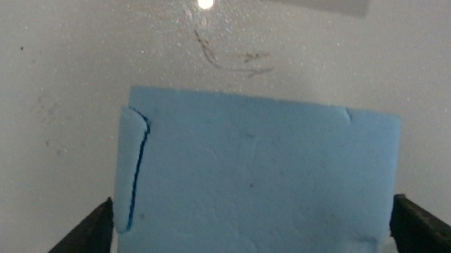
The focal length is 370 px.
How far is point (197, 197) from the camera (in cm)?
7.9
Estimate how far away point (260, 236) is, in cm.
7.6
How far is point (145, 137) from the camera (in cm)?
8.2
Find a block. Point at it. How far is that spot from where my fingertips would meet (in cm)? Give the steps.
Where the fingertips would meet: pixel (235, 206), depth ~ 10.0 cm
Block: pixel (252, 220), depth ~ 7.6 cm
Forward = object depth - fingertip depth = 7.6 - 10.0 = -2.4 cm
Right of the fingertips ~ 0.2 cm
Down from the fingertips ~ -0.2 cm
Distance = sqrt(forward**2 + right**2 + down**2) = sqrt((-2.4)**2 + 0.2**2 + (-0.2)**2) = 2.4 cm
